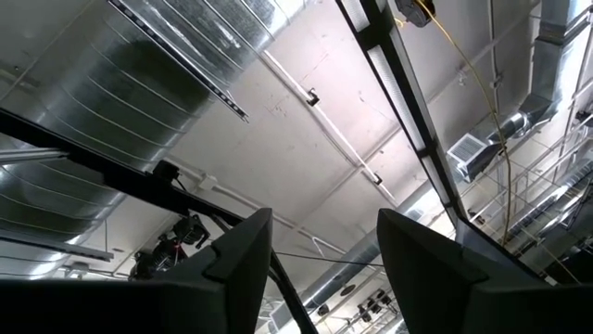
| the spot at x=92, y=70 or the spot at x=278, y=230 nearer camera | the spot at x=92, y=70 |
| distance from camera to the spot at x=418, y=184 | 3.92 m |
| farther of the spot at x=556, y=103 and the spot at x=311, y=134 | the spot at x=556, y=103 |
| the spot at x=525, y=237 depth value | 5.22 m |
